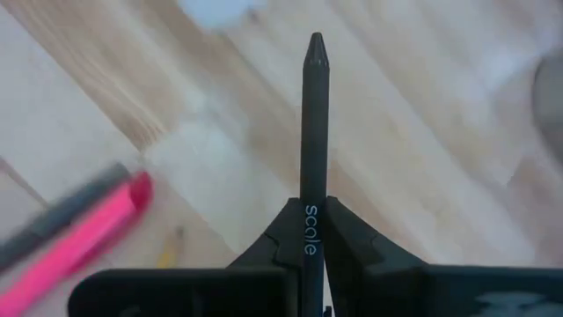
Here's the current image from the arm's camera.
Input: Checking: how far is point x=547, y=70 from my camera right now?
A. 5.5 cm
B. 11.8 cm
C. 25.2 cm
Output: C
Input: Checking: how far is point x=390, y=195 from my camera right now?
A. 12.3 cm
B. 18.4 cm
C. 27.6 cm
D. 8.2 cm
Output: B
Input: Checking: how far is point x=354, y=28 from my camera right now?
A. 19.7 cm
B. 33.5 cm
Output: A
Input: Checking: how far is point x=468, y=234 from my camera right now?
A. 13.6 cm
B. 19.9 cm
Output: B
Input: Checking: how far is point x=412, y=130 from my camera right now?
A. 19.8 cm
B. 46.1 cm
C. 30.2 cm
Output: A
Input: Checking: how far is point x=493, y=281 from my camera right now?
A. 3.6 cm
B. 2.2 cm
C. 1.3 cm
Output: A
